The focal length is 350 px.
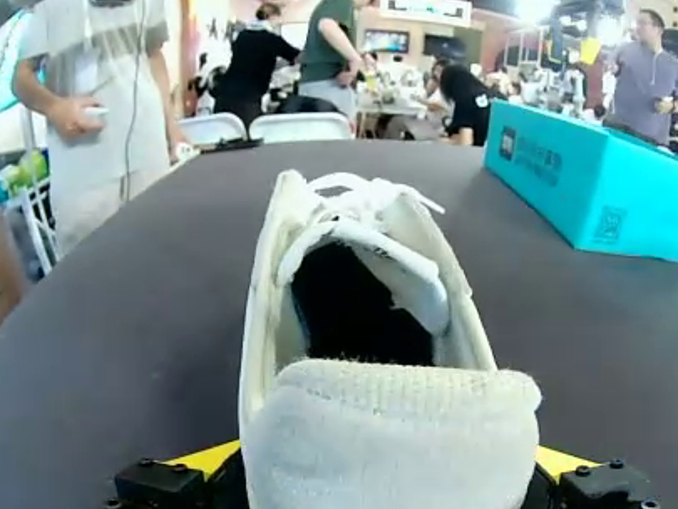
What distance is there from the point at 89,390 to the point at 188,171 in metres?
0.564

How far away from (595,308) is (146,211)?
1.876 feet

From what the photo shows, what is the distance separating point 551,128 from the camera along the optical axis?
385mm

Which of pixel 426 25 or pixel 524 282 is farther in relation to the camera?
pixel 426 25

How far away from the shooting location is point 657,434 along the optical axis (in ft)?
0.414

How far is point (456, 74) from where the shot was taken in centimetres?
171.5

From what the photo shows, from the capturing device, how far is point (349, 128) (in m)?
1.366

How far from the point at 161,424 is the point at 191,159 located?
2.424ft

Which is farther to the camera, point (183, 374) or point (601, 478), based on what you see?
point (183, 374)

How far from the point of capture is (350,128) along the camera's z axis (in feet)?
4.503

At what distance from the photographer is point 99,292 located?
0.288 metres

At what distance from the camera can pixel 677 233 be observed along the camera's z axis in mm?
307

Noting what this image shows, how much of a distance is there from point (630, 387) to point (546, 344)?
7.1cm

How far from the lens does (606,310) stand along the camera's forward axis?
0.238 m

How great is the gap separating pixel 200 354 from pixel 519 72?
5182mm

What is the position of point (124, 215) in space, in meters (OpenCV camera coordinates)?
(-0.333, -0.075, 0.475)

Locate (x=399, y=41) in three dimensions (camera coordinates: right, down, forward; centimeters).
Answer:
(77.4, -328.6, 460.1)

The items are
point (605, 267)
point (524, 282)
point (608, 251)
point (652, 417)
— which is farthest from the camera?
point (608, 251)

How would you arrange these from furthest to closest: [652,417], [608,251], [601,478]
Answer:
[608,251]
[652,417]
[601,478]

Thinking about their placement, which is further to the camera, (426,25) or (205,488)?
(426,25)

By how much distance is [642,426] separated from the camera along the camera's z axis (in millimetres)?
135

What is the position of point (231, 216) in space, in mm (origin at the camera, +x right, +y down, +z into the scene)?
(-132, -49, 422)

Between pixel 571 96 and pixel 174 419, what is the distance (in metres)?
4.585
